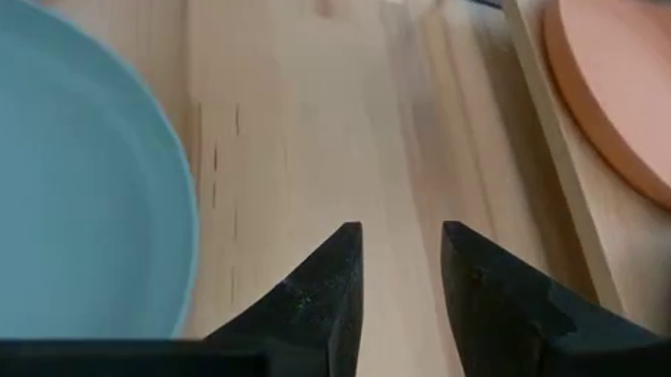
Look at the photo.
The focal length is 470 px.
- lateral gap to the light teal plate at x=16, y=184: left 13.1 cm
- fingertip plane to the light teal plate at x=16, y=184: 5.3 cm
